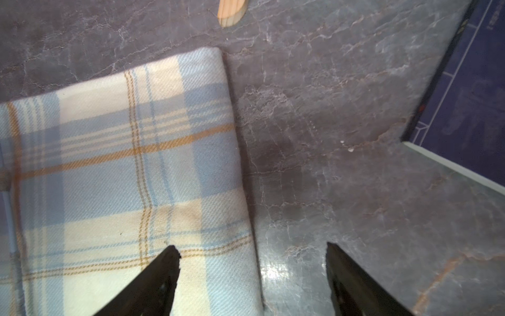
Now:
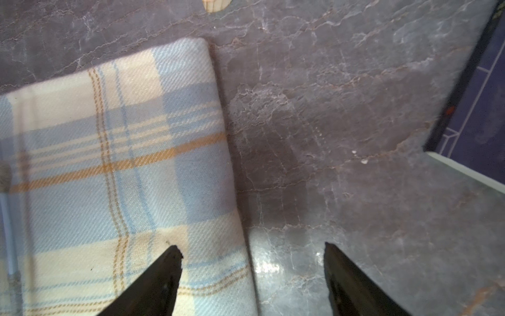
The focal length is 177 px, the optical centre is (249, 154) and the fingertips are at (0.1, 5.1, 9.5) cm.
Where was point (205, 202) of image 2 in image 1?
[216, 179]
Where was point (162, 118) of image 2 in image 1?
[183, 111]
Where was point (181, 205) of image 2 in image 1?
[197, 182]
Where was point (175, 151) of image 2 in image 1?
[193, 138]
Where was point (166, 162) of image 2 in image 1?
[185, 146]
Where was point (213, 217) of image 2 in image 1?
[223, 191]
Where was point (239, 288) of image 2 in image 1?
[243, 251]
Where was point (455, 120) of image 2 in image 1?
[425, 115]
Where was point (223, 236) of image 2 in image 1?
[231, 207]
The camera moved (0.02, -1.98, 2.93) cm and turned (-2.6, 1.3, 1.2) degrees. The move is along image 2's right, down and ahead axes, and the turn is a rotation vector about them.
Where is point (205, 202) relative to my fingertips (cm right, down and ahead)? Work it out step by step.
Same point in image 1: (216, 179)
Lens distortion: small
Without the rotation = (216, 179) rotated by (2.6, -1.3, -1.2) degrees = (212, 172)
Parallax in y = 172 - 202 = -30 px
Pixels from centre = 172 - 154 = 18 px
Depth = (focal length * move down - pixels from centre * move ahead) / parallax = (177 * (-1.98) - 18 * 2.93) / (-30) = (-350.46 - 52.74) / (-30) = -403.2 / (-30) = 13.4 cm
Right of the camera ~ -3.4 cm
Down from the camera ~ 3.3 cm
From the fingertips = (right, down, depth) - fingertips = (-3.4, 3.3, 13.4) - (0.1, 5.1, 9.5) = (-3.5, -1.8, 3.9) cm
Would the fingertips close on that exact spot? no
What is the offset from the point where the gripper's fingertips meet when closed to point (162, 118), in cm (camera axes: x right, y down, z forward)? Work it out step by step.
Same point in image 1: (183, 111)
Lens distortion: small
Without the rotation = (183, 111) rotated by (2.6, -1.3, -1.2) degrees = (177, 103)
Parallax in x = 177 - 162 = 15 px
Pixels from centre = 177 - 249 = -72 px
Depth = (focal length * move right - pixels from centre * move ahead) / parallax = (177 * 0.02 - (-72) * 2.93) / 15 = (3.54 - (-210.96)) / 15 = 214.5 / 15 = 14.3 cm
Right of the camera ~ -7.0 cm
Down from the camera ~ -2.7 cm
From the fingertips = (right, down, depth) - fingertips = (-7.0, -2.7, 14.3) - (0.1, 5.1, 9.5) = (-7.1, -7.8, 4.8) cm
Would the fingertips close on that exact spot? no
